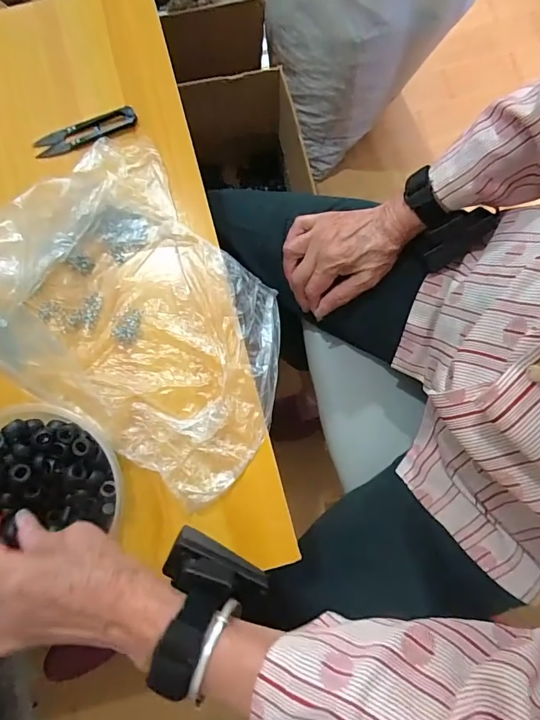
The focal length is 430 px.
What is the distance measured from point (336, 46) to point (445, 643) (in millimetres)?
828

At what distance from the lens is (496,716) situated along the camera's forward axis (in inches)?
8.51

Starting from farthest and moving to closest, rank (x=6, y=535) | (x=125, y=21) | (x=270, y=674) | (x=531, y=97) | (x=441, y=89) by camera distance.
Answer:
(x=441, y=89), (x=125, y=21), (x=531, y=97), (x=6, y=535), (x=270, y=674)

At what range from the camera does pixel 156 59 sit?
17.93 inches

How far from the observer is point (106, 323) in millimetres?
397

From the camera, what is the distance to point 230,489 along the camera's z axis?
382mm

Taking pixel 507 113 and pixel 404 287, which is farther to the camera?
pixel 404 287

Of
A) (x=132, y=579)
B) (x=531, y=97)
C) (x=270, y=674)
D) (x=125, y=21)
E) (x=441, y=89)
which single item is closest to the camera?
(x=270, y=674)

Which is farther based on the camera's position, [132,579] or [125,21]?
[125,21]

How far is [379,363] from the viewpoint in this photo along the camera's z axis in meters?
0.509

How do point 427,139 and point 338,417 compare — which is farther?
point 427,139

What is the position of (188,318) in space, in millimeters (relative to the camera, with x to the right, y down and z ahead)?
(-76, -38, 400)

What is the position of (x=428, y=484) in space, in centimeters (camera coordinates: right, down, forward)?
(15.4, 12.2, 42.3)

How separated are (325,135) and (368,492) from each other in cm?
72.1

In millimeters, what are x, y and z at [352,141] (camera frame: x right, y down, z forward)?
(172, -460, 918)

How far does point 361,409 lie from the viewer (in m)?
0.510

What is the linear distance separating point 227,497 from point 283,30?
0.778m

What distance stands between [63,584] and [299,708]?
149 millimetres

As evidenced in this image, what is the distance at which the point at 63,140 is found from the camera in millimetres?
418

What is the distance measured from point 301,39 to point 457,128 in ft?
1.483

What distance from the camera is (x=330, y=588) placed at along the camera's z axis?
1.425 ft

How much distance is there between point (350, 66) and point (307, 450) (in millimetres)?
690

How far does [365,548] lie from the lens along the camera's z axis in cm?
45.1
